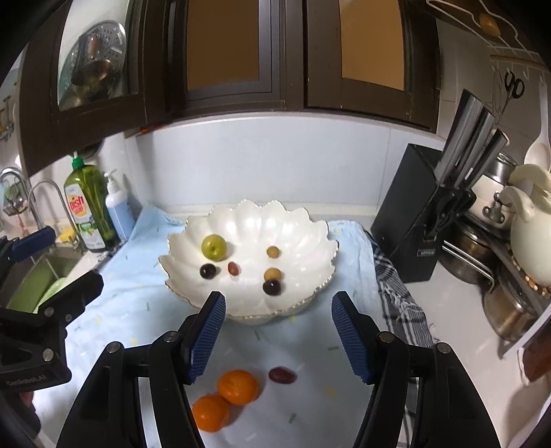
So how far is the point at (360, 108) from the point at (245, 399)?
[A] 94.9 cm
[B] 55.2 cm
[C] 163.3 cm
[B] 55.2 cm
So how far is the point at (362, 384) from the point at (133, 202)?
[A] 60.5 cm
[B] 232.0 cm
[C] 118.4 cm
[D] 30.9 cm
[A] 60.5 cm
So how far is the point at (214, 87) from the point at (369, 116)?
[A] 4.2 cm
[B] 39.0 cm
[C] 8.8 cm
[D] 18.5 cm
[B] 39.0 cm
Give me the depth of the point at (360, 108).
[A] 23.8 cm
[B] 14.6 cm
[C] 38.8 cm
[C] 38.8 cm
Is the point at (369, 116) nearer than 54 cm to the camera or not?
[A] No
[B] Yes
[B] Yes
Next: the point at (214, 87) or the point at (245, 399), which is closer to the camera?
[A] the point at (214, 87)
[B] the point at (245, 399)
[B] the point at (245, 399)
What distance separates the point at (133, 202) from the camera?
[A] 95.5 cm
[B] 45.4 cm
[B] 45.4 cm
